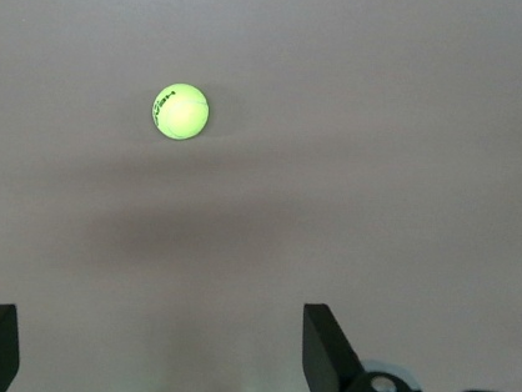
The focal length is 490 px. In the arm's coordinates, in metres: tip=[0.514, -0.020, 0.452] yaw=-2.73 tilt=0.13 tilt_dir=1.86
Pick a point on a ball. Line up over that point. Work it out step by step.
Ball: at (181, 105)
Spot straight below the gripper: (189, 108)
Error right in the picture ≈ -0.007 m
Error up in the picture ≈ 0.003 m
Picture right, in the arm's axes = (cos(yaw), sin(yaw)) = (cos(-2.73), sin(-2.73)) = (-0.916, -0.400)
Picture up, in the arm's axes = (-sin(yaw), cos(yaw)) = (0.400, -0.916)
Move = error right × picture right + error up × picture up = -0.007 × (-0.916, -0.400) + 0.003 × (0.400, -0.916) = (0.008, 0.000) m
Target = tip + move = (0.514, -0.020) + (0.008, 0.000) = (0.522, -0.020) m
Distance to move = √(0.008² + 0.000²) = 0.008 m
Lined up before the move (within 0.02 m)? 0.008 < 0.02, so yes
